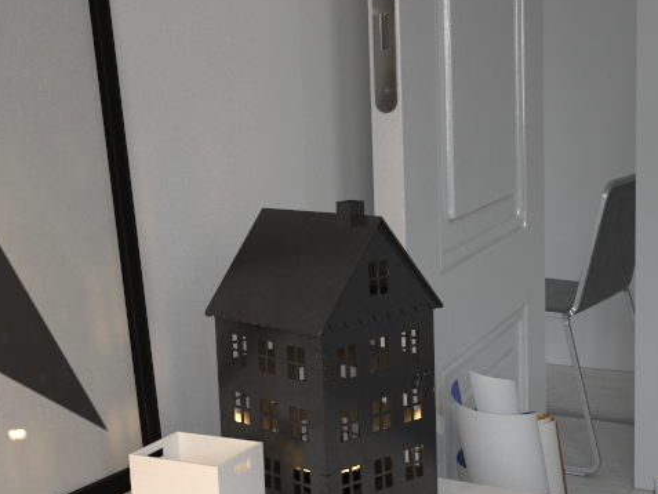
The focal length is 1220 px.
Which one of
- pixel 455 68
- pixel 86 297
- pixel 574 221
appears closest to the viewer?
pixel 86 297

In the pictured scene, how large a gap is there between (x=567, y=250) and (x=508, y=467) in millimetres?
3343

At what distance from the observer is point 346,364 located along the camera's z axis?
907mm

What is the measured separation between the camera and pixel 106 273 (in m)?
1.03

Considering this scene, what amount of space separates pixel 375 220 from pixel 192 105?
40 centimetres

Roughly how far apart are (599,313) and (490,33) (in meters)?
3.11

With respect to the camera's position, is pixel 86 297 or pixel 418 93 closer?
pixel 86 297

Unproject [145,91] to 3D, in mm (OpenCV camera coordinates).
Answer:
(-178, -151, 1181)

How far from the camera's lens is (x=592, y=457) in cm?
358

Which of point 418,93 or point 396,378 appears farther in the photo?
point 418,93

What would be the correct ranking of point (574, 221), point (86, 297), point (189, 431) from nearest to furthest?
point (86, 297)
point (189, 431)
point (574, 221)

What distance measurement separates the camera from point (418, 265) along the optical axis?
1357 mm

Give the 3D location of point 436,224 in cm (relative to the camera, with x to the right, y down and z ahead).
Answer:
(12, -3, 142)

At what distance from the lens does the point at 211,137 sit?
1.28 metres

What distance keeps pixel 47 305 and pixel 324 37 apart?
2.02 ft

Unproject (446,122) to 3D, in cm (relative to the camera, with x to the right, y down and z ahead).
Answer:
(14, -15, 147)

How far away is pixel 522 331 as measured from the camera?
6.00ft

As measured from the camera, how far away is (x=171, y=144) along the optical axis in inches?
48.0

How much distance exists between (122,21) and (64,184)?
23 cm

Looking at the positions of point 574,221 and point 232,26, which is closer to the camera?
point 232,26

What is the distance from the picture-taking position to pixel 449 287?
147 centimetres

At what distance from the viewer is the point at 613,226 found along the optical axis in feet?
11.4

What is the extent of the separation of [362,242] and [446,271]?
568 millimetres
